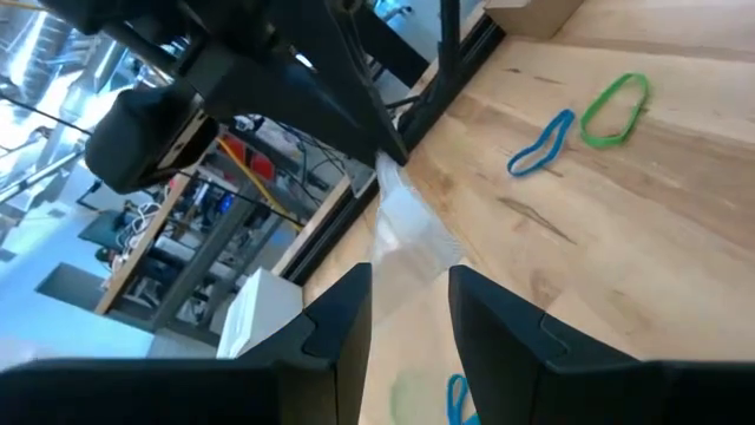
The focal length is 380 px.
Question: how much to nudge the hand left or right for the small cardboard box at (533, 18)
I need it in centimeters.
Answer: right 15.6

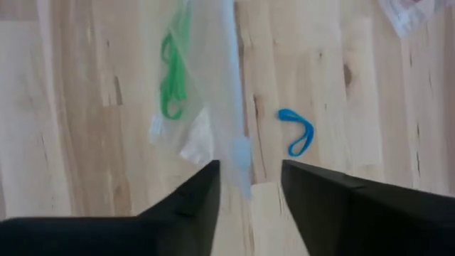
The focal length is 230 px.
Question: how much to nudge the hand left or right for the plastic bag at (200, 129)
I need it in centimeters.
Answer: left 4.0

